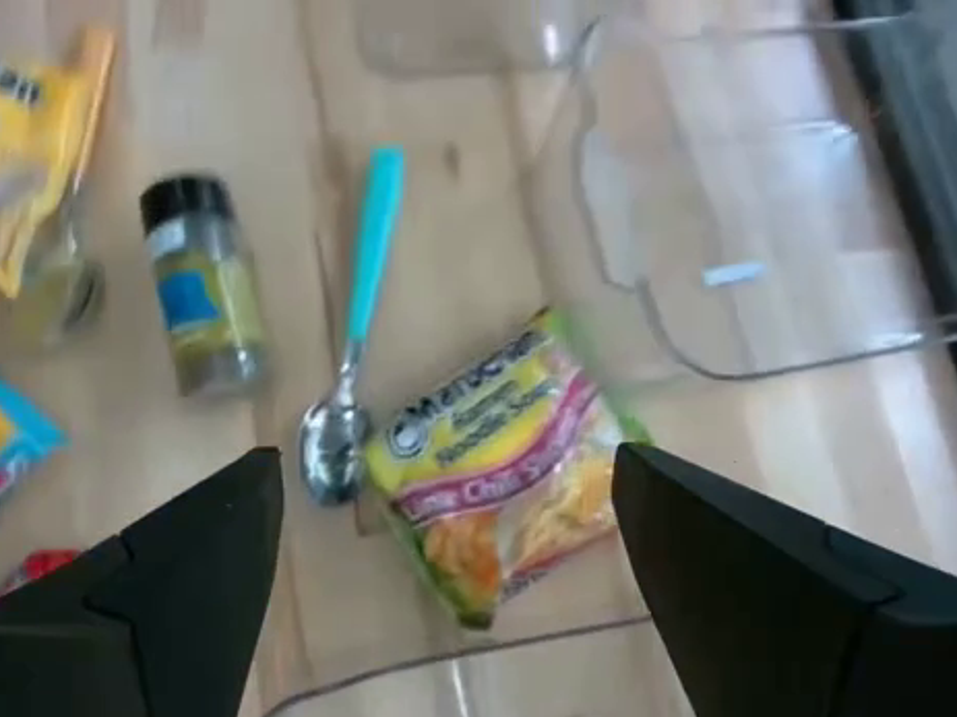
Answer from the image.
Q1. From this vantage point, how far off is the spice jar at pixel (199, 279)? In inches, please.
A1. Looks like 12.0 in.

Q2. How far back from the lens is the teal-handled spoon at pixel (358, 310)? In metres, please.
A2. About 0.345 m.

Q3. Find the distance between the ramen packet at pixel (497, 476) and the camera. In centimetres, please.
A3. 30.5 cm from the camera.

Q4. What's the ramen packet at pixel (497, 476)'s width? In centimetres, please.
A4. Roughly 12.0 cm.

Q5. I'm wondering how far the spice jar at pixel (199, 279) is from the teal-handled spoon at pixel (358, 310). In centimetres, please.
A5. Looks like 8.1 cm.

